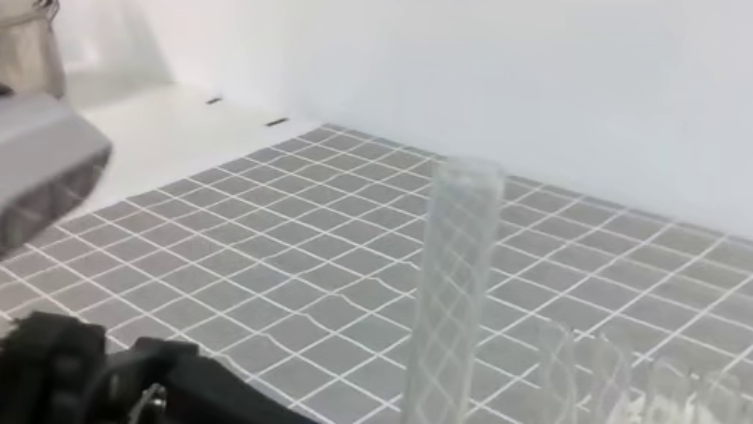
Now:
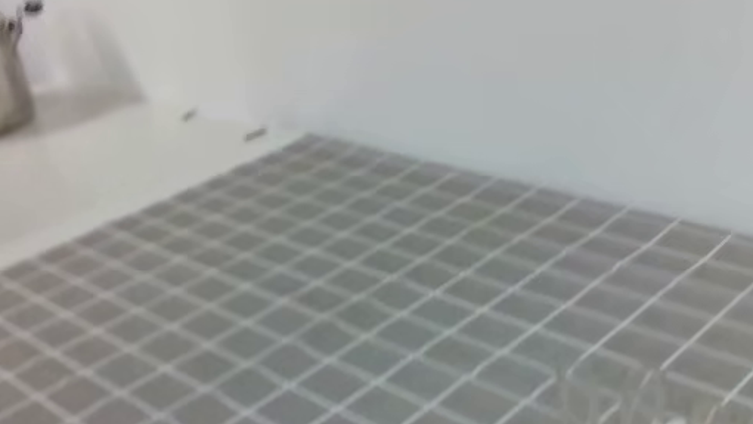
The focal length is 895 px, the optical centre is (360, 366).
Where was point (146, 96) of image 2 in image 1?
[176, 80]
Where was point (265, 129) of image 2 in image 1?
[286, 117]
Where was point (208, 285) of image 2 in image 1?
[224, 260]
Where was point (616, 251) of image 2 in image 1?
[614, 247]
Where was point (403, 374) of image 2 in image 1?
[406, 349]
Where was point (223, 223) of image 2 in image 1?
[241, 204]
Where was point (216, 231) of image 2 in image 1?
[234, 210]
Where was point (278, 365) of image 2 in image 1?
[287, 335]
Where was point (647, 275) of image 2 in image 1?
[642, 270]
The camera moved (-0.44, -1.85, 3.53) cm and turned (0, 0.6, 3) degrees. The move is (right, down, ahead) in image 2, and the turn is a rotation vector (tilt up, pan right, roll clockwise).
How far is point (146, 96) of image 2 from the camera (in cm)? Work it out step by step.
In image 1: (176, 80)
Lens distortion: small
Without the rotation = (176, 80) rotated by (0, -0.6, -3) degrees = (151, 90)
Parallax in y = 90 - 96 = -6 px, too small to triangulate
Depth by eye ≈ 121.0 cm
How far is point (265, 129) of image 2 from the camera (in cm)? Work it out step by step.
In image 1: (286, 117)
Lens distortion: small
Without the rotation = (286, 117) rotated by (0, -0.6, -3) degrees = (264, 121)
Parallax in y = 121 - 129 = -8 px, too small to triangulate
Depth by eye ≈ 105.5 cm
